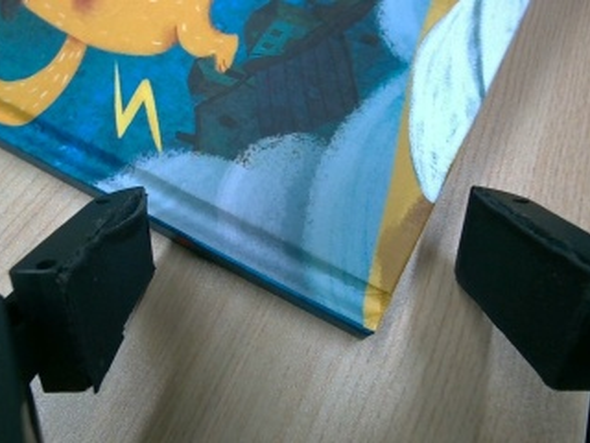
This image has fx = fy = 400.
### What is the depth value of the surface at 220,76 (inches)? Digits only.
3.8

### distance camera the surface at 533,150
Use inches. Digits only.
4.9

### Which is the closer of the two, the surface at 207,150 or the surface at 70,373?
surface at 70,373

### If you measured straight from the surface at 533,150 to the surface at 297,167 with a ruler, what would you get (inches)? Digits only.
3.1

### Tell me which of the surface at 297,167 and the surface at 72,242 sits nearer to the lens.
surface at 72,242

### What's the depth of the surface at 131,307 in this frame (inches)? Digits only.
3.0

